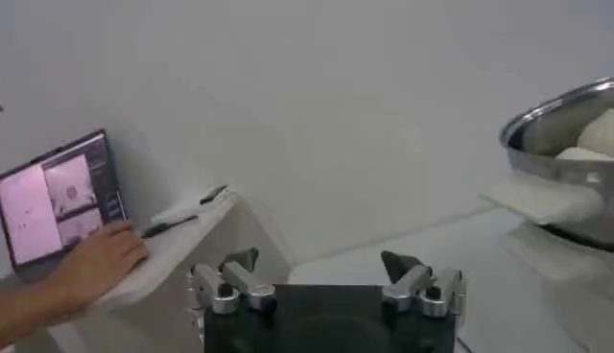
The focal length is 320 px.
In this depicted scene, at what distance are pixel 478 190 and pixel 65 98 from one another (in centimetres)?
93.9

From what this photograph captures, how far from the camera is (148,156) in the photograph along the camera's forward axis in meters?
0.739

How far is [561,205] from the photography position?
0.752 feet

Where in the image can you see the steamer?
(562, 120)

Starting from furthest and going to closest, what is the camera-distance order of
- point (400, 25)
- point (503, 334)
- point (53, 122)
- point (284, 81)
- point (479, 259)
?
point (53, 122), point (284, 81), point (400, 25), point (479, 259), point (503, 334)

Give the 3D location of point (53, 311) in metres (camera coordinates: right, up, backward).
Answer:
(-0.319, -0.170, -0.399)

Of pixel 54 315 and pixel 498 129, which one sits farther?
pixel 498 129

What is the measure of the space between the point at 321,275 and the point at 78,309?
409 mm

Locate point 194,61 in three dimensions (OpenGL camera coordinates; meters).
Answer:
(-0.233, 0.243, -0.665)

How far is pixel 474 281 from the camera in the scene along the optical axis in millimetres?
470

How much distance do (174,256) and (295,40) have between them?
0.449m

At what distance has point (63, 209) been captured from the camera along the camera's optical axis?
751mm

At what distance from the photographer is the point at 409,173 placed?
645mm

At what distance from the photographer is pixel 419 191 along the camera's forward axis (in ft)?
2.134

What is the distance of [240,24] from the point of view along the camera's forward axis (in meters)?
0.629

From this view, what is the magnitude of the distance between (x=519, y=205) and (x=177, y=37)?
676 mm

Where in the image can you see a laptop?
[63, 198]

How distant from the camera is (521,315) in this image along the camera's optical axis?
1.268 ft

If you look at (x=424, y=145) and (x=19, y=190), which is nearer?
(x=424, y=145)
